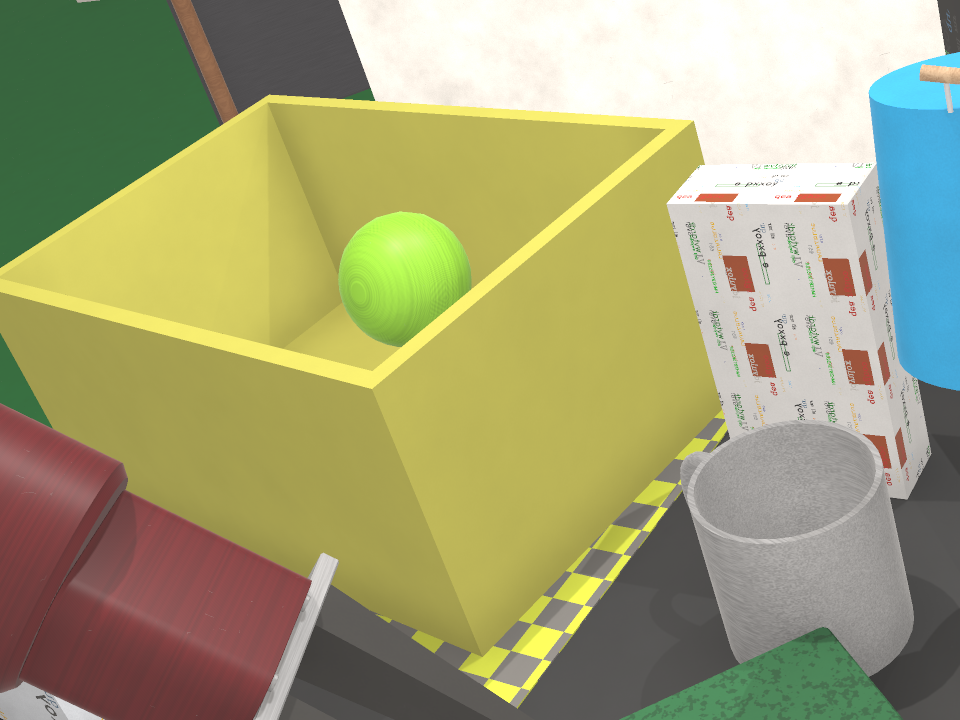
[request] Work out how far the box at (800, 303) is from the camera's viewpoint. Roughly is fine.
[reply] Maybe 731 millimeters.
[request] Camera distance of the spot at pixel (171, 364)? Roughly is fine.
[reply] 814 millimeters from the camera.
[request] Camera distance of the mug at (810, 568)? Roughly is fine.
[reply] I'd estimate 643 millimeters.
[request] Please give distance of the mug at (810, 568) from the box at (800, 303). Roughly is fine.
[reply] roughly 147 millimeters
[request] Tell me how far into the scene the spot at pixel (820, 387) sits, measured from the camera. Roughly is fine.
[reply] I'd say 755 millimeters.
